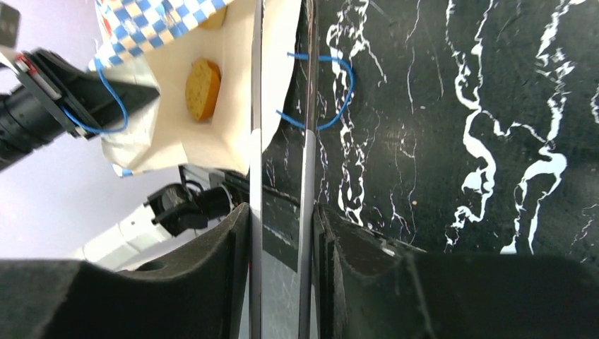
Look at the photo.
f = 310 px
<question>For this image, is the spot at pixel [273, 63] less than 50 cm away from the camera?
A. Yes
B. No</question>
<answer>A. Yes</answer>
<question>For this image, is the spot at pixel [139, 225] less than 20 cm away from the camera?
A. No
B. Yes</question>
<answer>A. No</answer>
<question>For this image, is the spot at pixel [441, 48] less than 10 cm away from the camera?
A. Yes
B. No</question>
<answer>B. No</answer>
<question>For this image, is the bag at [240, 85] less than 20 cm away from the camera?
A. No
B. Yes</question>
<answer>A. No</answer>
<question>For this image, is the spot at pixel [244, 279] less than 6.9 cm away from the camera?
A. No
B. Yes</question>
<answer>A. No</answer>
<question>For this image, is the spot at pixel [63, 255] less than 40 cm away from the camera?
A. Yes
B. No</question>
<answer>B. No</answer>
